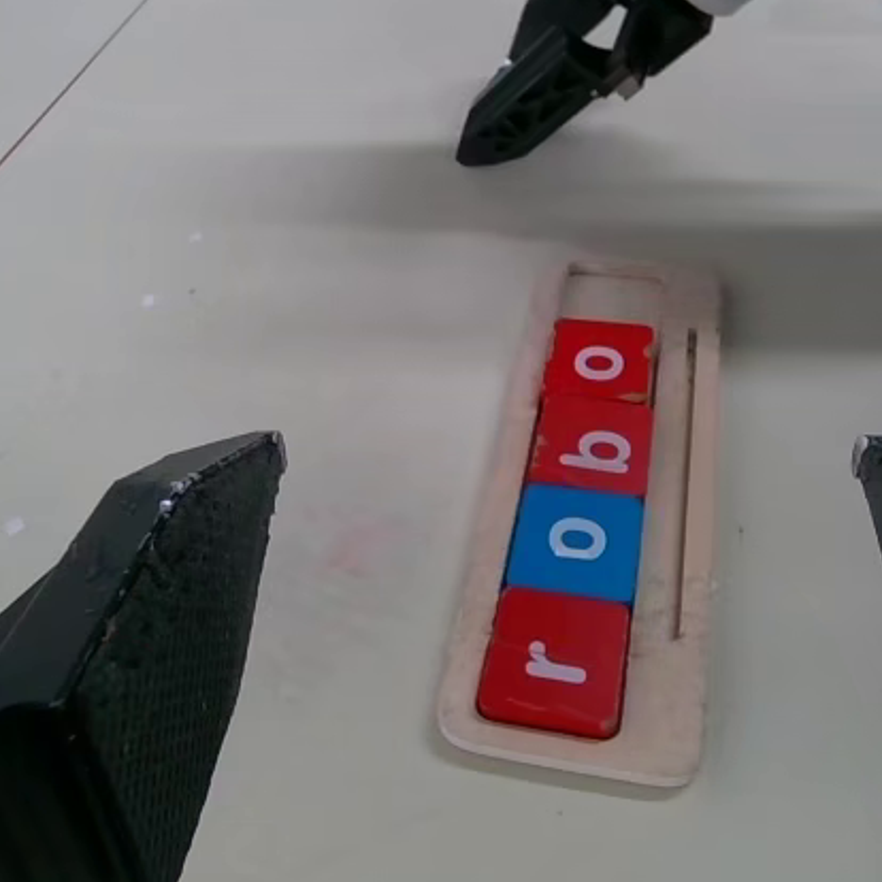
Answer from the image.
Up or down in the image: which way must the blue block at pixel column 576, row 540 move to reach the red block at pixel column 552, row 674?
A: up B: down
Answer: B: down
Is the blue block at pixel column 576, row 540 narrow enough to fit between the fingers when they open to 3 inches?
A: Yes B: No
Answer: A: Yes
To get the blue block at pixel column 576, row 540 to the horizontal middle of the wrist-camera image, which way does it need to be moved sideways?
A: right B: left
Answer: B: left
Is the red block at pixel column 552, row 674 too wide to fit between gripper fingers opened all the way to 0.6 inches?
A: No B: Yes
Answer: B: Yes
